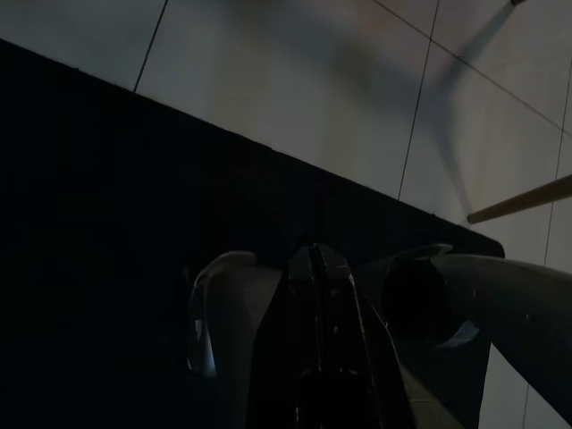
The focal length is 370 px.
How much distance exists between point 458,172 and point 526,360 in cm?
72.7

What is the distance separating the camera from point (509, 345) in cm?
26.6

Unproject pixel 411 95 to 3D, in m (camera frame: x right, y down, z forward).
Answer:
(0.280, -0.292, 0.860)

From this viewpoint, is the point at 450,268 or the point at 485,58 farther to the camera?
the point at 485,58

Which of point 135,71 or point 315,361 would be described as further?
point 135,71

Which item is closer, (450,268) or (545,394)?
(545,394)

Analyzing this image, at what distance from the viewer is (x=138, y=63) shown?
1.878 ft

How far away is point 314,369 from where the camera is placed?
0.216 feet

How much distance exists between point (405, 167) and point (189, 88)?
1.635 feet

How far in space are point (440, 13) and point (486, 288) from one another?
85.6cm

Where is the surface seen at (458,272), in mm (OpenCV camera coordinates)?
(148, 47, 326)

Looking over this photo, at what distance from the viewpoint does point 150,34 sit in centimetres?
58.5

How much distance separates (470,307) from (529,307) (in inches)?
2.11

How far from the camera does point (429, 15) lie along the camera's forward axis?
88.8cm

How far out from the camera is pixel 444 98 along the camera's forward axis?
896mm

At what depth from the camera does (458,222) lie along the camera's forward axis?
884 millimetres

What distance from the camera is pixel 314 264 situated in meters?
0.094

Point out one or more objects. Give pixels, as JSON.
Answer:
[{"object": "dark mat", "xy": [106, 223]}]
